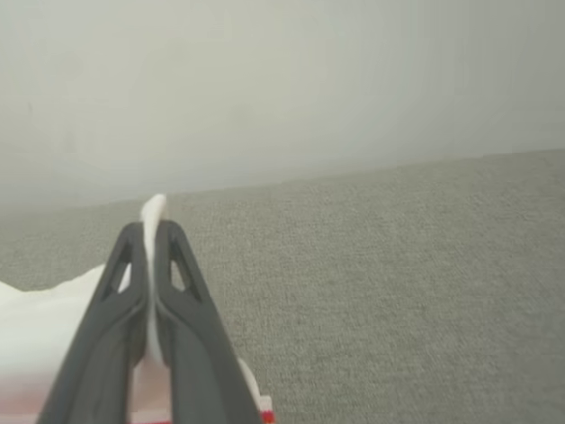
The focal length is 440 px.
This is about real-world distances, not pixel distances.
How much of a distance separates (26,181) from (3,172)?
28 mm

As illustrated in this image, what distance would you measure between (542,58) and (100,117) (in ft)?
1.35

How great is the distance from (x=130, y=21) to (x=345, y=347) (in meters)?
0.33

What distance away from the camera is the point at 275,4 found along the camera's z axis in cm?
39.1

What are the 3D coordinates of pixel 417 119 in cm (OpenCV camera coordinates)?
(12.6, -9.0, 46.7)

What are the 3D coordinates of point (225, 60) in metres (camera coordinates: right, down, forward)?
(-0.053, -0.143, 0.409)

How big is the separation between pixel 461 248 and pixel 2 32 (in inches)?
16.22

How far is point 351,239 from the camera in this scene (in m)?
0.27

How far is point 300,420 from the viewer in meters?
0.18

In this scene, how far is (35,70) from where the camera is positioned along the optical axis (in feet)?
1.26

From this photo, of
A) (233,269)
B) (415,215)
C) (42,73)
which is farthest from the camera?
(42,73)

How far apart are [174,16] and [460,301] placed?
12.54 inches

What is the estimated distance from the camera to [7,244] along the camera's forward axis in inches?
11.26

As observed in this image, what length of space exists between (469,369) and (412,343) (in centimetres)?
2.3

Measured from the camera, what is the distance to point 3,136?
0.41 meters

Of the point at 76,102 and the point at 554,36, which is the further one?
the point at 554,36

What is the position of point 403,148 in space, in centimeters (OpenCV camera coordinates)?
(11.7, -6.4, 48.2)

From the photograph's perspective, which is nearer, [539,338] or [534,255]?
[539,338]

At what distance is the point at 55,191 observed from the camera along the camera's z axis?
17.82 inches

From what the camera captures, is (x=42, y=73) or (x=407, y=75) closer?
(x=42, y=73)

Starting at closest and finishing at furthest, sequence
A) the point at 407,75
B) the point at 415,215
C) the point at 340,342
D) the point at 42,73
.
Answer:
the point at 340,342
the point at 415,215
the point at 42,73
the point at 407,75

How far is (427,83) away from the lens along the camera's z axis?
17.71 inches

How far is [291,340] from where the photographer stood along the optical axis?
20.9cm
